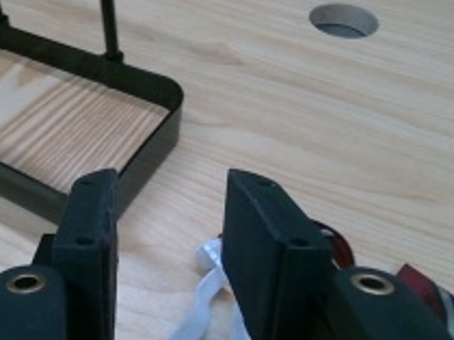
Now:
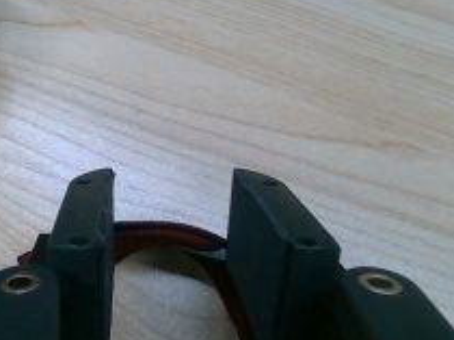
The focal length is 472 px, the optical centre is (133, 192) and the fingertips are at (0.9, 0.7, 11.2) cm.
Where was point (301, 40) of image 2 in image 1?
[361, 140]
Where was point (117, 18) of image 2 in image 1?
[251, 123]
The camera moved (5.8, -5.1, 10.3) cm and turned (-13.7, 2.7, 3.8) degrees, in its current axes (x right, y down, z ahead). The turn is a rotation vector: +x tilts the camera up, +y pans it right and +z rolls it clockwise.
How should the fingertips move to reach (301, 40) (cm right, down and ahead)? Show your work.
Same point in image 1: (361, 140)
Lens distortion: small
Without the rotation = (361, 140) rotated by (13.7, -2.7, -3.8) degrees = (339, 8)
Disparity in x = 339 - 301 = 38 px
Pixels from centre = 339 - 133 = 206 px
Depth = (focal length * move right - pixels from centre * move ahead) / disparity = (472 * 5.8 - 206 * 10.3) / 38 = (2737.6 - 2121.8) / 38 = 615.8 / 38 = 16.2 cm
Right of the camera = (x - centre x) * depth / focal length = (301 - 133) * 16.2 / 472 = 5.8 cm
Down from the camera = (y - centre y) * depth / focal length = (40 - 192) * 16.2 / 472 = -5.2 cm
From the fingertips = (right, down, depth) - fingertips = (5.8, -5.2, 16.2) - (0.9, 0.7, 11.2) = (4.9, -5.9, 5.0) cm
Between the fingers? no
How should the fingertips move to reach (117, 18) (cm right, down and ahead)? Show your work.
Same point in image 1: (251, 123)
Lens distortion: small
Without the rotation = (251, 123) rotated by (13.7, -2.7, -3.8) degrees = (226, -5)
Disparity in x = 226 - 117 = 109 px
Pixels from centre = 226 - 133 = 93 px
Depth = (focal length * move right - pixels from centre * move ahead) / disparity = (472 * 5.8 - 93 * 10.3) / 109 = (2737.6 - 957.9) / 109 = 1779.7 / 109 = 16.3 cm
Right of the camera = (x - centre x) * depth / focal length = (117 - 133) * 16.3 / 472 = -0.6 cm
Down from the camera = (y - centre y) * depth / focal length = (18 - 192) * 16.3 / 472 = -6.0 cm
From the fingertips = (right, down, depth) - fingertips = (-0.6, -6.0, 16.3) - (0.9, 0.7, 11.2) = (-1.5, -6.7, 5.1) cm
Between the fingers? no
